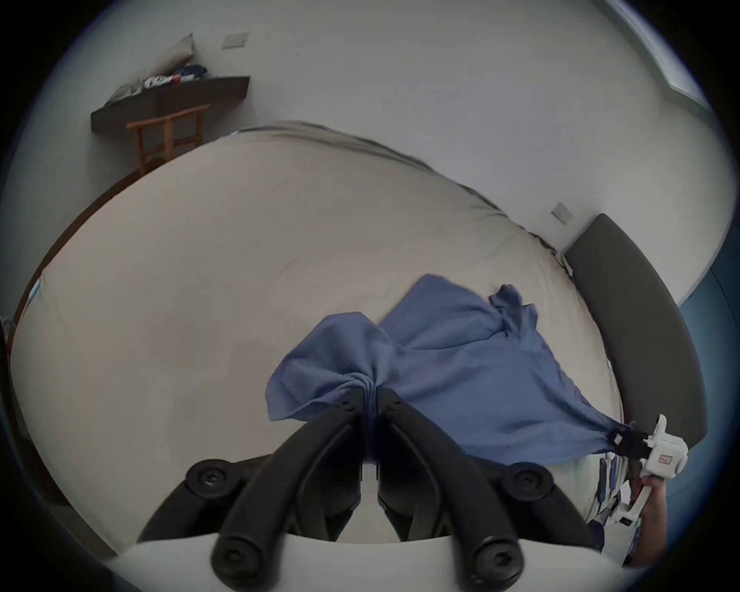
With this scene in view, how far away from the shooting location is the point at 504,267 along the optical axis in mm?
587

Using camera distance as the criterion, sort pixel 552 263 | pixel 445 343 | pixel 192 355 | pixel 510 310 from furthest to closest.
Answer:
pixel 552 263 → pixel 510 310 → pixel 445 343 → pixel 192 355

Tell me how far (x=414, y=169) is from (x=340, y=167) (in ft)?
1.449

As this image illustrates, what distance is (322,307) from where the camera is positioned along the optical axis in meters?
0.285

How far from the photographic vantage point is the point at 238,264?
0.277 meters

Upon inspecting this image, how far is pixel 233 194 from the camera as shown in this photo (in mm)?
366

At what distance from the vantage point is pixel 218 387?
7.07 inches

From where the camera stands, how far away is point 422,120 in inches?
32.30

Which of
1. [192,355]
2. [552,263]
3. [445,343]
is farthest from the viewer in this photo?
[552,263]

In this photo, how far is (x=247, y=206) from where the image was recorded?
14.08 inches

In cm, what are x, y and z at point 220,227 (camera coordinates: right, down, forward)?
(-25.4, -11.7, 30.4)

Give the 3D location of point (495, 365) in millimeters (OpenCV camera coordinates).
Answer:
(203, 113, 307)

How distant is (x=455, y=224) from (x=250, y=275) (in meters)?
0.593

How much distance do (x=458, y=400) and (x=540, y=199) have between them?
135.4cm

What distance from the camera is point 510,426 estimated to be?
234 mm

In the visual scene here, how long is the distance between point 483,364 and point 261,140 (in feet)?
2.979

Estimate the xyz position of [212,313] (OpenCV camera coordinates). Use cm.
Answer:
(-19.3, 2.0, 22.3)

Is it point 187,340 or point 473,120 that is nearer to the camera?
point 187,340

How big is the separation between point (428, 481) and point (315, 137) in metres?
1.009

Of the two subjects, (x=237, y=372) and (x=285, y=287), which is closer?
(x=237, y=372)

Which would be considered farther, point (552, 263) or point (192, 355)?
point (552, 263)

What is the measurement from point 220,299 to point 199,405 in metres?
0.133

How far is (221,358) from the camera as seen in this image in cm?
19.8
